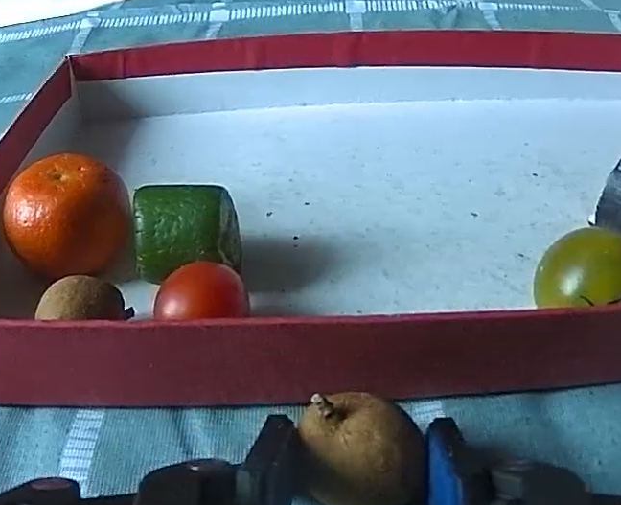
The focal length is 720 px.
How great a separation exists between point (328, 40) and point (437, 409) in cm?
19.8

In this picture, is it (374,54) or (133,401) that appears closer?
(133,401)

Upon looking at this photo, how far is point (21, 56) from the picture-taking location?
42.9 centimetres

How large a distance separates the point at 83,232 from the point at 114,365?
0.201ft

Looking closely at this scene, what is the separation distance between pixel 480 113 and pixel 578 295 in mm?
156

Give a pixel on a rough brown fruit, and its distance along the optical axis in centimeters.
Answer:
(361, 451), 13.9 centimeters

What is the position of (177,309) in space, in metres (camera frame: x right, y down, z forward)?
(-0.035, 0.015, 0.186)

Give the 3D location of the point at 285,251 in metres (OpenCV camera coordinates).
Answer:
(-0.009, 0.000, 0.239)

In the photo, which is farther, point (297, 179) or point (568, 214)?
point (297, 179)

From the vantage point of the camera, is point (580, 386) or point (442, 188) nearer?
point (580, 386)

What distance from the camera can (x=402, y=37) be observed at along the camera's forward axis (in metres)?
0.320

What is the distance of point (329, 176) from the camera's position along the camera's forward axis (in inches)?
10.85

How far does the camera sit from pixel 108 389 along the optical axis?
0.590ft

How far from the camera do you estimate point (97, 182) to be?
22.3 cm

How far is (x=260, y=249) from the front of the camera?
0.239 meters

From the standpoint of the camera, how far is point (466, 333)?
6.50 inches

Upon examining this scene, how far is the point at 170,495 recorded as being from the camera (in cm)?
9.2

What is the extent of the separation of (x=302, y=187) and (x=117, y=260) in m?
0.076
